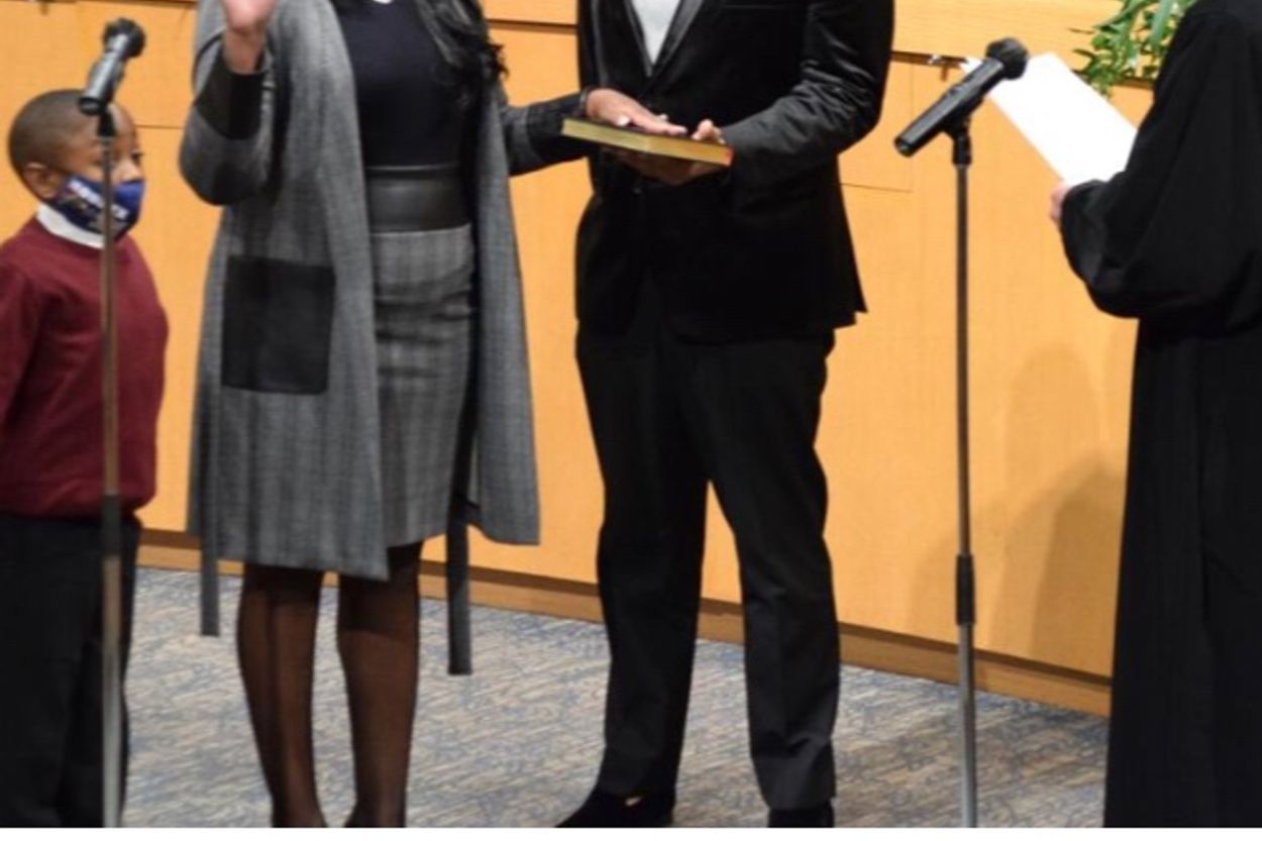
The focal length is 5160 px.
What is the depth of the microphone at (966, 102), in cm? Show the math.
Opposite edges: (905, 157), (1022, 44)
Physical size parallel to the image plane ≈ 19.9 cm
Size in the image = √((1022 - 905)² + (157 - 44)²) = 163 px
Depth = focal length · physical size / size in the image = 5160 · 19.9 / 163 = 630.0 cm
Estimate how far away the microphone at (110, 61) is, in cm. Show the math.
Opposite edges: (135, 20), (87, 115)
Physical size parallel to the image plane ≈ 12.6 cm
Size in the image = √((135 - 87)² + (115 - 20)²) = 106 px
Depth = focal length · physical size / size in the image = 5160 · 12.6 / 106 = 613.4 cm
